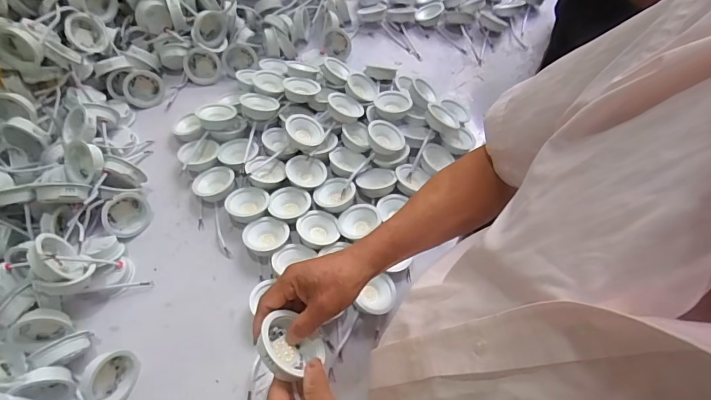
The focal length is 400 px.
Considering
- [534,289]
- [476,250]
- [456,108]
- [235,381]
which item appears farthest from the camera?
[456,108]

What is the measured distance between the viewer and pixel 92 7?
30.46 inches

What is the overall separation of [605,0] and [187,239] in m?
0.945

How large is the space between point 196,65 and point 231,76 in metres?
0.074

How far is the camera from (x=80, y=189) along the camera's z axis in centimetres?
58.5

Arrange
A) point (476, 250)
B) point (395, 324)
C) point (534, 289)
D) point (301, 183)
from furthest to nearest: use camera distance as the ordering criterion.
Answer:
point (301, 183) → point (395, 324) → point (476, 250) → point (534, 289)

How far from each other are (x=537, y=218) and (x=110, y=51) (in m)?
0.854

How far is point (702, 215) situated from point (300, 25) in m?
0.879

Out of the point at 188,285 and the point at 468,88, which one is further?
the point at 468,88

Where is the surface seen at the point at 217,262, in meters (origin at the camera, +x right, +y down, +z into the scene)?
(-0.220, 0.100, 0.639)

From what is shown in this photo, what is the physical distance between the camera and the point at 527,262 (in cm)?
25.5

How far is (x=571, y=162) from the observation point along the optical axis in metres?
0.260

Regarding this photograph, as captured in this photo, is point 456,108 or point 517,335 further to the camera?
point 456,108

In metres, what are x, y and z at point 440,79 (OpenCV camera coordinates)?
(0.188, -0.267, 0.887)

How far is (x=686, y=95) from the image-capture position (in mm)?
208

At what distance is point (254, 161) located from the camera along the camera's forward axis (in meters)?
0.708

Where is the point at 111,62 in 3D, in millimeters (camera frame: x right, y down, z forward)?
(-460, -257, 753)

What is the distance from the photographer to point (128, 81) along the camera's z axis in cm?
78.5

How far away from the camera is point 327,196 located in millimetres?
689

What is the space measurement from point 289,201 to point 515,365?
1.633ft

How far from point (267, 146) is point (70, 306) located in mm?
395

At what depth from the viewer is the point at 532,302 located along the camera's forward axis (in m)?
0.235

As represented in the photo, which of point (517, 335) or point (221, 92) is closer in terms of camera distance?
point (517, 335)
